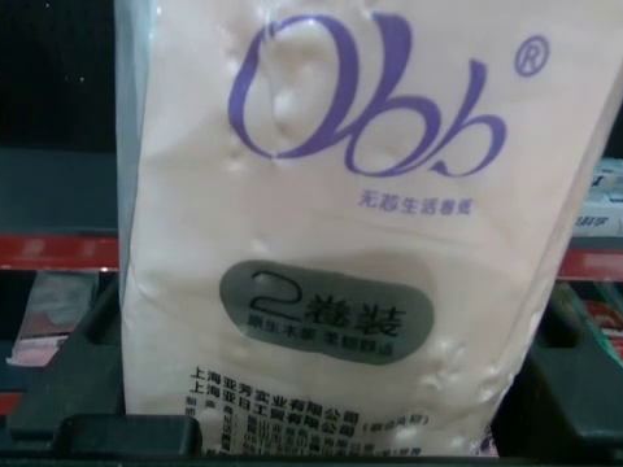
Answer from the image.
**For my depth test, please say which of the spot at (47, 209) and the spot at (31, 308) is the farther object.**
The spot at (31, 308)

**Is it more than 700 mm from the camera to the spot at (75, 36)? (yes/no)**
No

**Farther one, the spot at (99, 256) or the spot at (13, 126)?**
The spot at (13, 126)

**Camera distance of the spot at (24, 65)?**
465 mm

**The spot at (8, 180) is how far from the camera?**
440 mm

**What is the direct line distance between the spot at (8, 180) and the spot at (47, 209)?**
73 mm

**How far is the spot at (13, 126) from the spot at (24, 65)?**
76 mm

